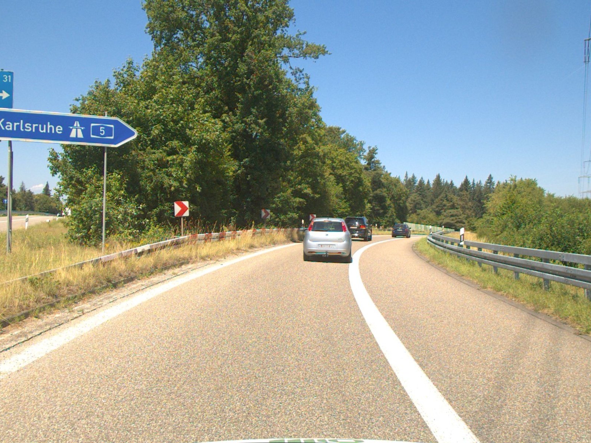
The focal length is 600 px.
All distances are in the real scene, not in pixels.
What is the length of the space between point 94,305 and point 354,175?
70.6 m

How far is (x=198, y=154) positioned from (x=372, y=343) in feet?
66.6

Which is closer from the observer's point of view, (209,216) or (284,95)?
(209,216)

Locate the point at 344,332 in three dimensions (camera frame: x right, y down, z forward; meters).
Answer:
(0.62, 1.35, 7.62)

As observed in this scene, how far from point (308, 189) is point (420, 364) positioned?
185ft

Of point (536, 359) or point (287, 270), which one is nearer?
point (536, 359)

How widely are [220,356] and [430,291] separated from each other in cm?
709

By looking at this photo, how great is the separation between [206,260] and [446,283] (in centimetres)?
728

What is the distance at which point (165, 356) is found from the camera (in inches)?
241

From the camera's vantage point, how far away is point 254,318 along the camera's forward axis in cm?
861

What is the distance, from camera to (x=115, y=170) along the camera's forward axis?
69.7 ft

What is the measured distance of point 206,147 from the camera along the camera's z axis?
27176mm

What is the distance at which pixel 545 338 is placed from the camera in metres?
7.83

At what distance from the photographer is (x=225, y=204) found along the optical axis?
32.3m

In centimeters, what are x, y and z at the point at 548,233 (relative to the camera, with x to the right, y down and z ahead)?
(1012, 46, 2406)

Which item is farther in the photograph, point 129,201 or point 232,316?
point 129,201

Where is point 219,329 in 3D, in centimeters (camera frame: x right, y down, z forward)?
(-96, 131, 761)

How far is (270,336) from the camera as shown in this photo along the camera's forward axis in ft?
24.1

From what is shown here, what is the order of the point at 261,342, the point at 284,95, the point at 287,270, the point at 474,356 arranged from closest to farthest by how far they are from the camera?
the point at 474,356
the point at 261,342
the point at 287,270
the point at 284,95

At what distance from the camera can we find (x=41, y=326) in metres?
7.23

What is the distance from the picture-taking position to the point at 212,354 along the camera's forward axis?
628cm

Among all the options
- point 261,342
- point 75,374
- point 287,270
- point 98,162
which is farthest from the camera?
point 98,162

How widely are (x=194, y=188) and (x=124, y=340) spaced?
19961 mm
